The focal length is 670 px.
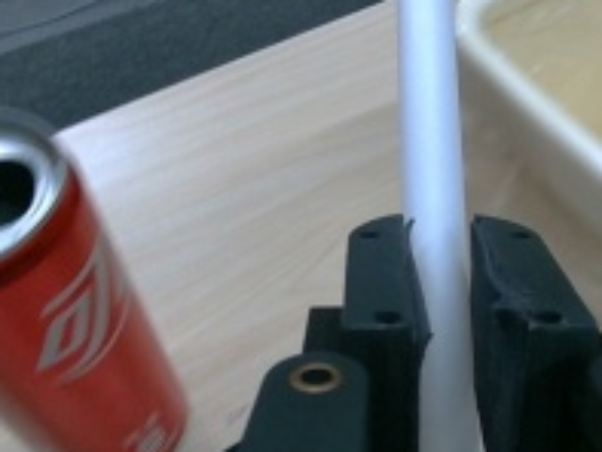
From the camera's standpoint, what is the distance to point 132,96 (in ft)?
4.629

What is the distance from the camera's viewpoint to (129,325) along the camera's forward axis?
213mm

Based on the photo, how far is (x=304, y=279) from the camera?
322mm

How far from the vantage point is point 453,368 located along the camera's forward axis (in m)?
0.091

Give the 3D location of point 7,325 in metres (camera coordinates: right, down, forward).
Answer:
(-0.070, 0.024, 0.170)

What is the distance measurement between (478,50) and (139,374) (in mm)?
148

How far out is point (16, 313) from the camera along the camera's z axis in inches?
6.68

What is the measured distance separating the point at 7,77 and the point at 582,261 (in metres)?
1.492

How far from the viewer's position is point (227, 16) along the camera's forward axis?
1563 millimetres

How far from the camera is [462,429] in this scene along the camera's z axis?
87mm

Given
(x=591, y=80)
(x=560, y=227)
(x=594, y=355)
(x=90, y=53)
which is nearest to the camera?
(x=594, y=355)

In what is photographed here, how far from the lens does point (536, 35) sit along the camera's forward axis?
0.229 m

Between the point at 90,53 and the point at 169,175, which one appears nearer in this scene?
the point at 169,175

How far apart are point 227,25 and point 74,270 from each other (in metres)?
1.445

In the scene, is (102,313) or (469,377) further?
(102,313)

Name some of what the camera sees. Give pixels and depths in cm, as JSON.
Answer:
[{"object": "long white plastic tube", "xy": [435, 169], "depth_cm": 10.8}]

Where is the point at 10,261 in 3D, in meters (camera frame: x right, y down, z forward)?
(-0.065, 0.008, 0.159)

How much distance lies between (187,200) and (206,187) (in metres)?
0.012
